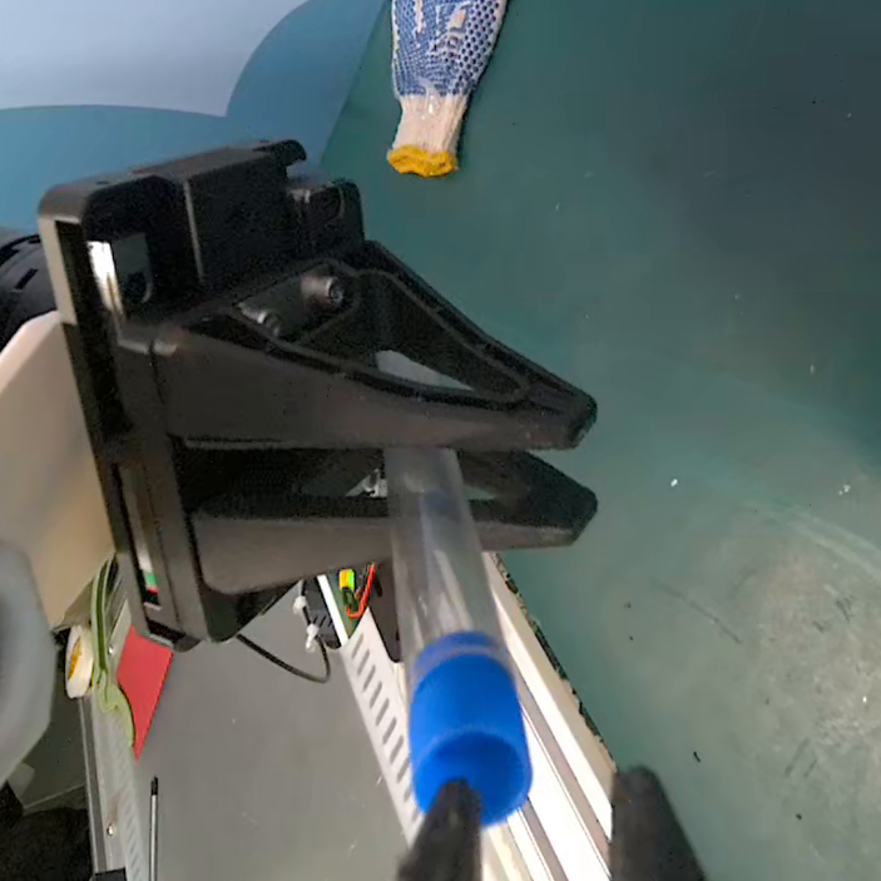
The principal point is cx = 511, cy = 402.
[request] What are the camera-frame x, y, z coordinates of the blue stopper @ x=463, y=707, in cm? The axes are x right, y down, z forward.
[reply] [-0.8, 3.9, 10.1]
